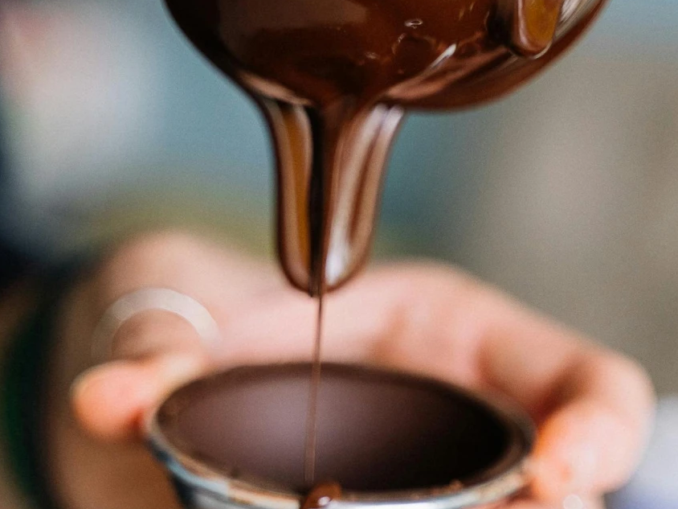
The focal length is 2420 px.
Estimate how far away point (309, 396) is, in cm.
46.8
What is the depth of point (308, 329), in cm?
55.7
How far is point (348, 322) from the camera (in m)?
0.549
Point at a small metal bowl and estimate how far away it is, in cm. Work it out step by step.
Position in the image: (356, 449)
Edges: (167, 469), (525, 465)
Size in pixels = sqrt((525 - 167)**2 + (469 - 465)**2) = 358 px
Actual size ~ 6.8 cm
Depth = focal length * actual size / size in pixels = 2420 * 6.8 / 358 = 46.0 cm
